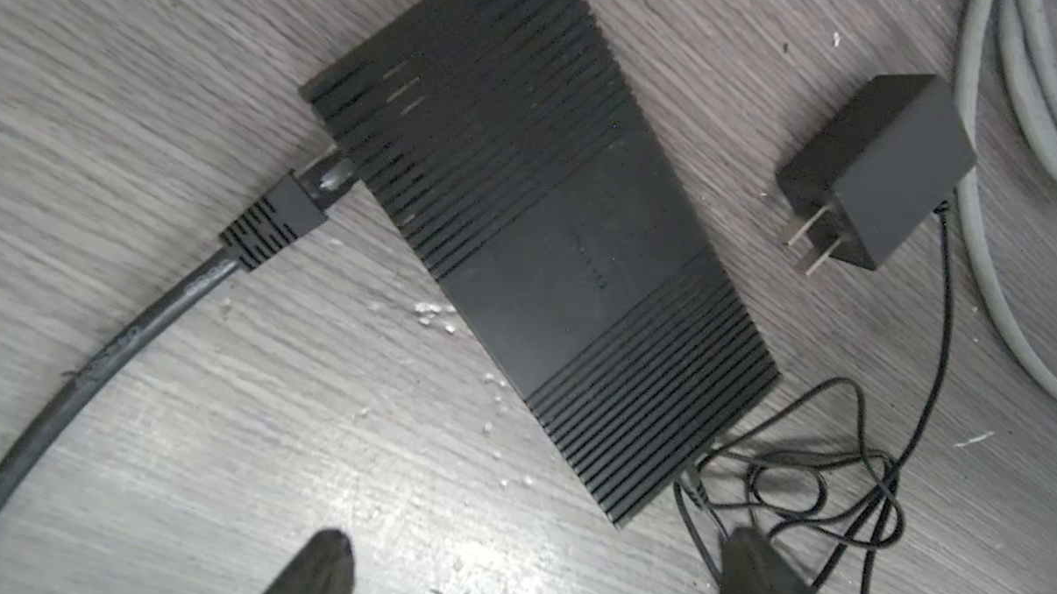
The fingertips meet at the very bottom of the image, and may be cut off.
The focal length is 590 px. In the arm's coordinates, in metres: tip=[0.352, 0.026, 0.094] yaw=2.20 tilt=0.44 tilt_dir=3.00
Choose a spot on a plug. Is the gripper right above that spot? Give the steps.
Plug: pixel (880, 168)
Where the gripper would land: (435, 373)
Offset right in the image ≈ 0.129 m
Offset up in the image ≈ 0.055 m
Image right, in the arm's axes = (cos(yaw), sin(yaw)) = (cos(2.20), sin(2.20)) = (-0.589, 0.808)
Image up, in the arm's axes = (-sin(yaw), cos(yaw)) = (-0.808, -0.589)
Move = offset right × image right + offset up × image up = 0.129 × (-0.589, 0.808) + 0.055 × (-0.808, -0.589) = (-0.120, 0.072) m
New position = tip + move = (0.352, 0.026) + (-0.120, 0.072) = (0.232, 0.098) m
Length of the move = √((-0.120)² + 0.072²) = 0.140 m
Lined up (within 0.02 m)? 0.140 ≥ 0.02, so no
